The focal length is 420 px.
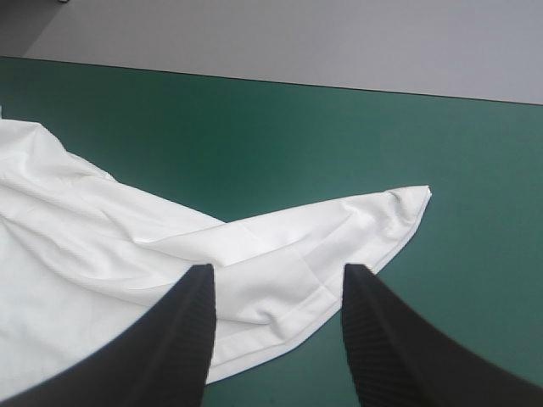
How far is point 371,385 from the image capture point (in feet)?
0.306

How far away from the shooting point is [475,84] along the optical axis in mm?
549

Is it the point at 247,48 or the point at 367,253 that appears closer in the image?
the point at 367,253

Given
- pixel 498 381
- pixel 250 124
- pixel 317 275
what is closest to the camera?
pixel 498 381

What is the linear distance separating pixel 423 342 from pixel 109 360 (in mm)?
57

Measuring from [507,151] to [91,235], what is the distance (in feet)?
1.567

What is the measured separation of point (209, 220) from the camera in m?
0.474

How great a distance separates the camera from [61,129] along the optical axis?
1.948ft

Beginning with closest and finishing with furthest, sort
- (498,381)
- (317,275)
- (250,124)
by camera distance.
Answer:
(498,381) < (317,275) < (250,124)

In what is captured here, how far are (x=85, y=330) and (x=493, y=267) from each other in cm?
40.3

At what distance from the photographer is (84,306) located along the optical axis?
0.425 metres

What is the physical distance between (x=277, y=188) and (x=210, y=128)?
0.136 m

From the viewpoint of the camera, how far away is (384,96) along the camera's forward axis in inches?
21.83

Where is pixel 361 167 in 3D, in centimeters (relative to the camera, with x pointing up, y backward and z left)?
(1.9, -49.5, -10.7)

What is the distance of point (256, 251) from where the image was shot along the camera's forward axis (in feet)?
1.463

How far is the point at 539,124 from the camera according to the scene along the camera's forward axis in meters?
0.499

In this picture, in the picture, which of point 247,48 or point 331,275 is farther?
point 247,48

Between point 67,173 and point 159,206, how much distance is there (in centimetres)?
14.9

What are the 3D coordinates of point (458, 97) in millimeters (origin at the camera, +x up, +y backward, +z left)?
(111, -537, -239)

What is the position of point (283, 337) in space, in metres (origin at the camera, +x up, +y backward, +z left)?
(-0.144, -0.396, -0.012)

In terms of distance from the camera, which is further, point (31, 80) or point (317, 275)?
point (31, 80)

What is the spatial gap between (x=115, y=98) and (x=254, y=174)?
259mm

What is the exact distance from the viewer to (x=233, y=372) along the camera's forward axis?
1.258 feet
